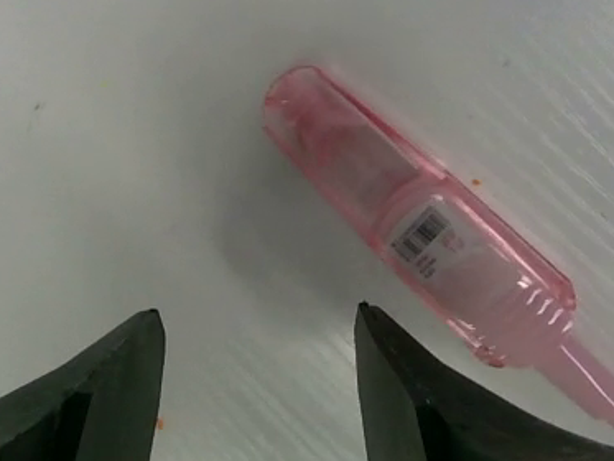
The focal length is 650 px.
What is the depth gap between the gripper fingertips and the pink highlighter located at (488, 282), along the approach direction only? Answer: 0.8cm.
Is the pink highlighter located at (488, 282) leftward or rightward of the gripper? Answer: Right.
